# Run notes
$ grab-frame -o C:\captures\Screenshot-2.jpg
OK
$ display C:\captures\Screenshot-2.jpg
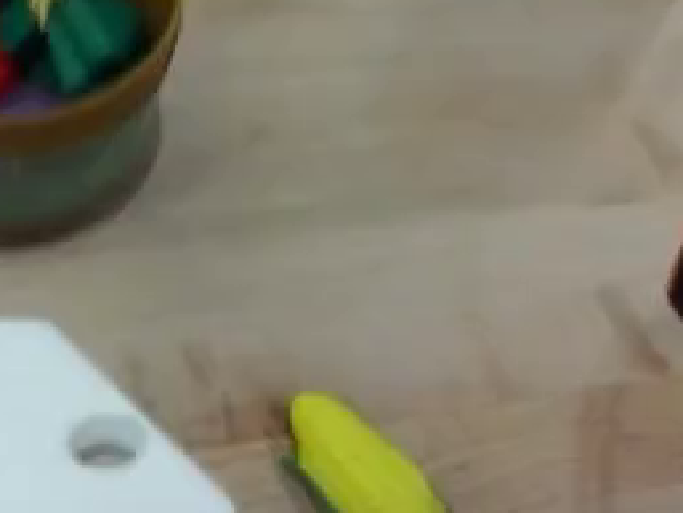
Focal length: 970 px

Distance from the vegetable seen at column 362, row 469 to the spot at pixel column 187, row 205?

0.145 metres.

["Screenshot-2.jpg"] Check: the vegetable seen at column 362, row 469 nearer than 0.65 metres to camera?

Yes.

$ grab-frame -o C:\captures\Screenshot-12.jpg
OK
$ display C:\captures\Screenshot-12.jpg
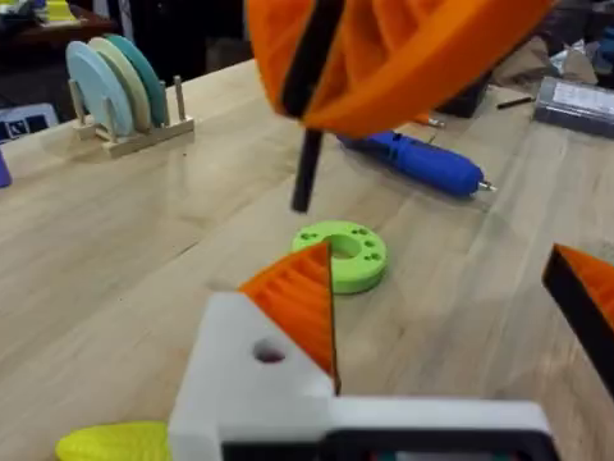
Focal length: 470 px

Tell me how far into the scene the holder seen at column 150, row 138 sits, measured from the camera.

0.606 metres.

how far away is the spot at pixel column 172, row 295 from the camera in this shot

0.396 metres.

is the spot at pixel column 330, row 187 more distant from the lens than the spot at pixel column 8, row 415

Yes.

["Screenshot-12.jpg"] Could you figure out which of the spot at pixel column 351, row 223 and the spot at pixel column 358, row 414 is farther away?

The spot at pixel column 351, row 223.

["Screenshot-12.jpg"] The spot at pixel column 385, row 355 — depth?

0.356 metres.

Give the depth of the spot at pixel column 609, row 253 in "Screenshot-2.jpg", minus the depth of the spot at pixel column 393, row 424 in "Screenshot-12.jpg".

0.376 metres.

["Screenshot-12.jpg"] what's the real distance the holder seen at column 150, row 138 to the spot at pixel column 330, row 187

0.241 metres.

